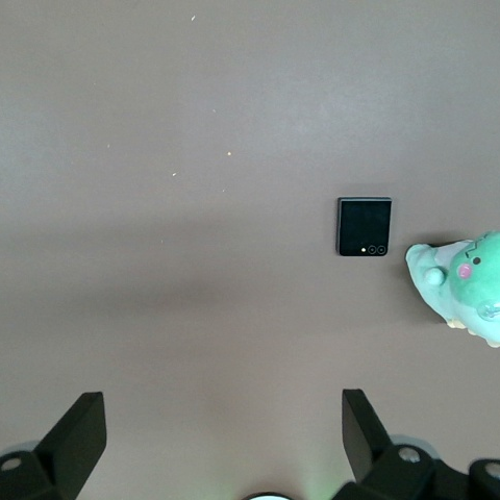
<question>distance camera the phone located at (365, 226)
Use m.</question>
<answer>Around 0.573 meters.</answer>
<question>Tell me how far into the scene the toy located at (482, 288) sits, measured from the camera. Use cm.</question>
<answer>Maybe 42.7 centimeters.</answer>
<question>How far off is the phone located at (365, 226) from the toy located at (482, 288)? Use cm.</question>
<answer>Just about 18.4 centimeters.</answer>
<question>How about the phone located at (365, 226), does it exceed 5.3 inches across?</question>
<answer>no</answer>
